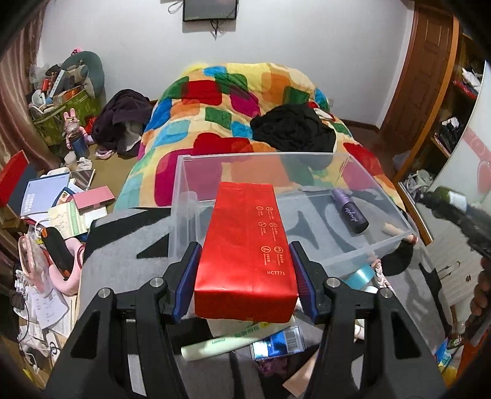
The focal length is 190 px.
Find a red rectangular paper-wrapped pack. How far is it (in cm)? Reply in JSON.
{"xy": [246, 273], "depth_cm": 9.1}
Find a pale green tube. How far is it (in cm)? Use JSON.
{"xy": [224, 344], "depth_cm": 12.6}
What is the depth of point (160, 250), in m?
0.195
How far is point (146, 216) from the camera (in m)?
0.243
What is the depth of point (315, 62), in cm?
133.7
